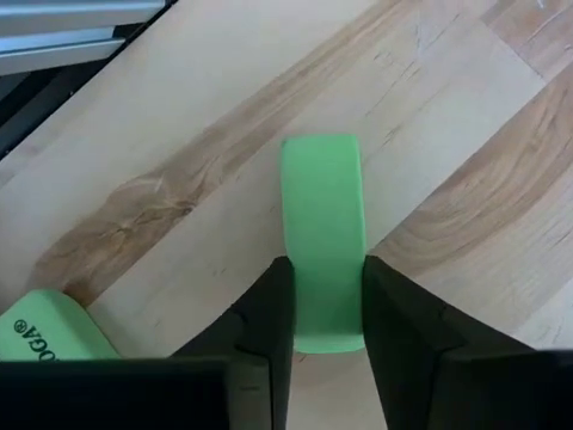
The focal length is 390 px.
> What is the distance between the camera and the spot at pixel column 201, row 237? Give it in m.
about 0.115 m
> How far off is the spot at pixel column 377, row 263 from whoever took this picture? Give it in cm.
about 10.0 cm
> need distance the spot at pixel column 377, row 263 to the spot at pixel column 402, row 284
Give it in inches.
about 0.6 in
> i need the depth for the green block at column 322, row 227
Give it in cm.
about 9.9 cm
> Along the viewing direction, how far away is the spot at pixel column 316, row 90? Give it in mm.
about 114 mm
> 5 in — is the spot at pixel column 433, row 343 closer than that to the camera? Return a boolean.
true
